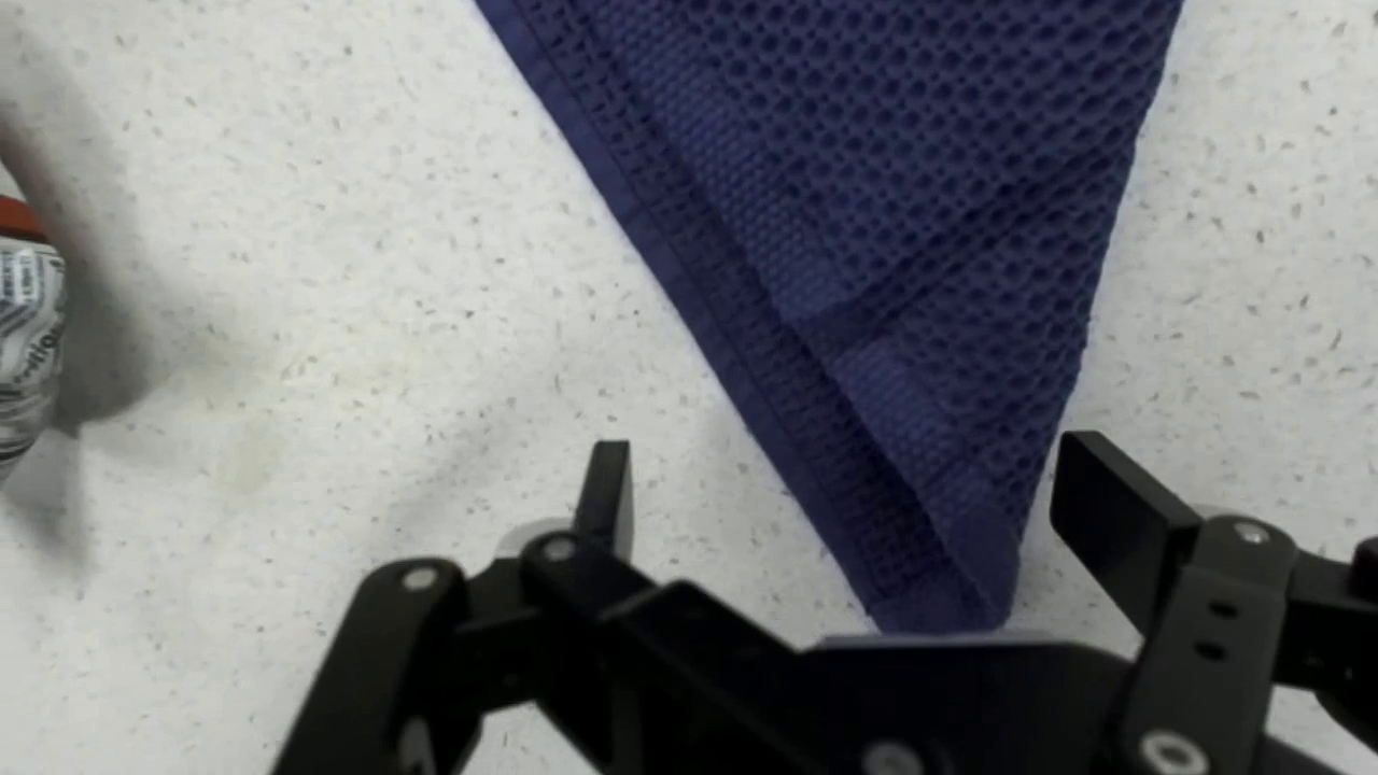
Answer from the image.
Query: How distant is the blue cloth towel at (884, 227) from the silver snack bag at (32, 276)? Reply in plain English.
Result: ~7.7 in
